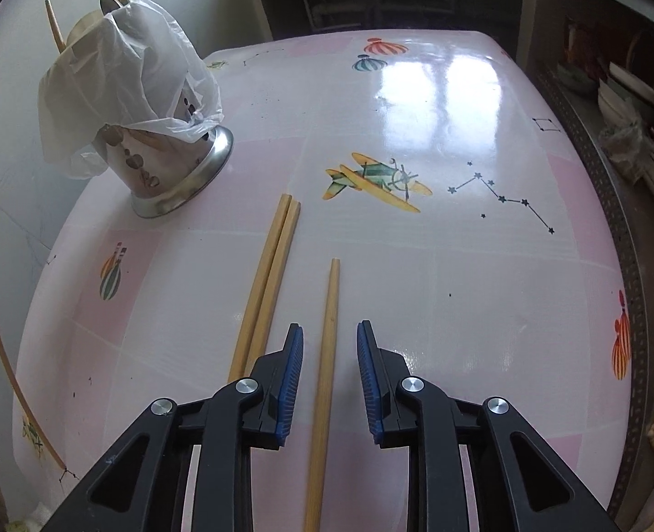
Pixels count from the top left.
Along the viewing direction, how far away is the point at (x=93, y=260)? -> 20.7 centimeters
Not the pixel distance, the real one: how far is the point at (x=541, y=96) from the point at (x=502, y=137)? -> 13.5 centimeters
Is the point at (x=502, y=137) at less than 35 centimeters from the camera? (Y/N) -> Y
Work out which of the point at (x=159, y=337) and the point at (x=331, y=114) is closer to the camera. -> the point at (x=159, y=337)
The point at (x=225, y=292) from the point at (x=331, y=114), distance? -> 17.6 centimeters
